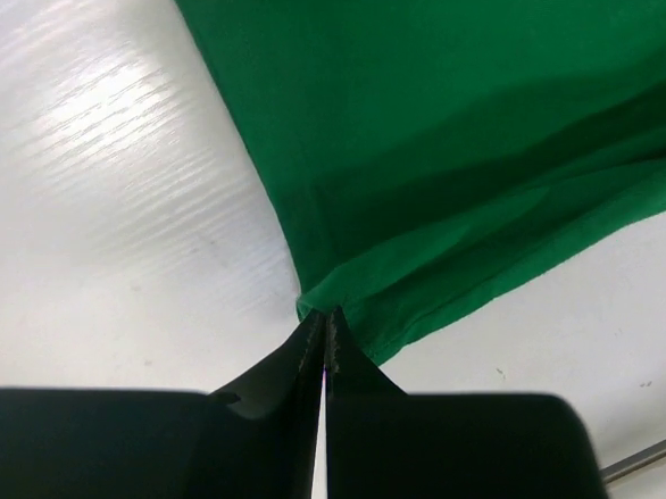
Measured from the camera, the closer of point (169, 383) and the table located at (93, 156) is the table located at (93, 156).
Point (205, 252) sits one hundred ninety millimetres from the camera.
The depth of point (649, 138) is one hundred eighty-nine millimetres.
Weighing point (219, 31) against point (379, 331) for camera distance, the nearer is point (219, 31).
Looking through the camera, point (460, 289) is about two hundred three millimetres away.
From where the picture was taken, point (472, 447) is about thirty-one millimetres away.
